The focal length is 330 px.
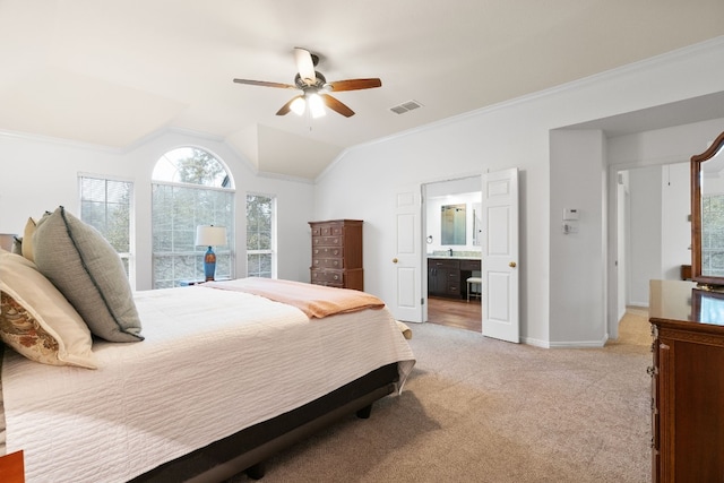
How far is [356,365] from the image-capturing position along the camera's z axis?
1.98m

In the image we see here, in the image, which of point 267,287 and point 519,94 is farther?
point 519,94

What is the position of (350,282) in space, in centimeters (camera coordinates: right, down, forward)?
(-19, 65, 531)

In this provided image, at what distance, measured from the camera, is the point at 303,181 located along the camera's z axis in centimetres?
616

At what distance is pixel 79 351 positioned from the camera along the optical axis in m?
1.11

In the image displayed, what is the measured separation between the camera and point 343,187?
5840mm

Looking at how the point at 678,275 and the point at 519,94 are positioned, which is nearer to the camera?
the point at 519,94

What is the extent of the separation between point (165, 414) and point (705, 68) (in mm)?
4438

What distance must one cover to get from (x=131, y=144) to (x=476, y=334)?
4.96 m

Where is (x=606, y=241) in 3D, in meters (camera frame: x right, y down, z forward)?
(2.85, 0.00, 3.87)

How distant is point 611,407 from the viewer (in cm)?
229

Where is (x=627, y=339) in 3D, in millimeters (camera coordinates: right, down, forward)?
(3078, 1142, 3863)

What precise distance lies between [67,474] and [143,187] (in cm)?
415

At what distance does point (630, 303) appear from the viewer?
19.0ft

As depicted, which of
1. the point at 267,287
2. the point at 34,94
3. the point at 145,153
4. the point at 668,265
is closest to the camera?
the point at 267,287

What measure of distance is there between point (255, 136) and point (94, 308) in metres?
3.85

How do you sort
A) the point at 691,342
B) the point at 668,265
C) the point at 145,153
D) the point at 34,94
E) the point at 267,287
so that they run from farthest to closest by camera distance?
the point at 668,265
the point at 145,153
the point at 34,94
the point at 267,287
the point at 691,342

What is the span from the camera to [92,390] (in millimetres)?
1092

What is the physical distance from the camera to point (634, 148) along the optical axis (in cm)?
371

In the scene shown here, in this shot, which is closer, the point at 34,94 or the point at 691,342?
the point at 691,342

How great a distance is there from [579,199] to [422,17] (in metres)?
2.56

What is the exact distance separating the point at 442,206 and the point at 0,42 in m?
6.59

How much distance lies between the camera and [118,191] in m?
4.29
